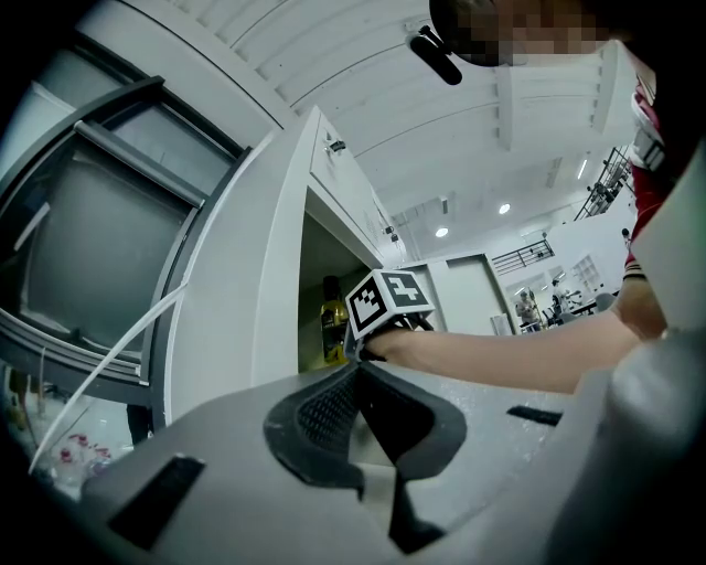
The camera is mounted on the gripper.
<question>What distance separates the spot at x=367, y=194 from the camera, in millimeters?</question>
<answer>498 mm</answer>
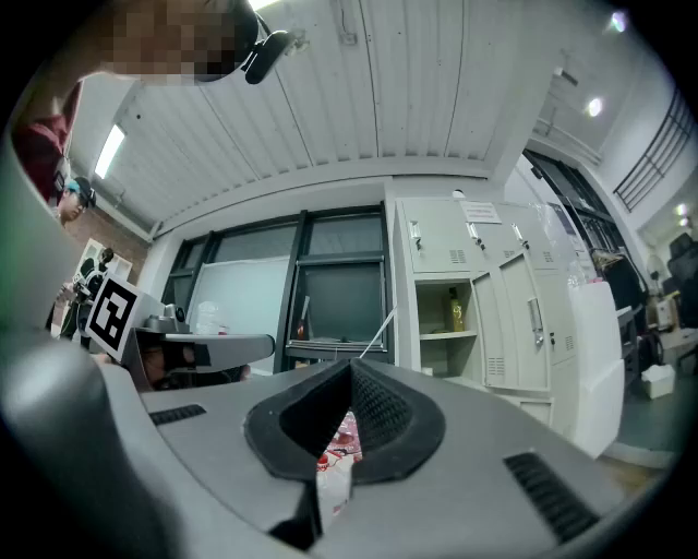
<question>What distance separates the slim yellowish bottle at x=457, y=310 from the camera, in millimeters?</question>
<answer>646 mm</answer>
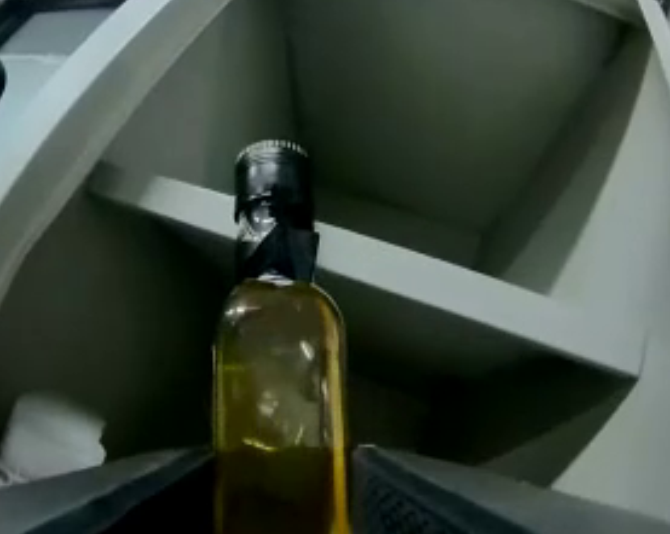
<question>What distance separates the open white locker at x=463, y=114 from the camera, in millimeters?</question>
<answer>355 mm</answer>
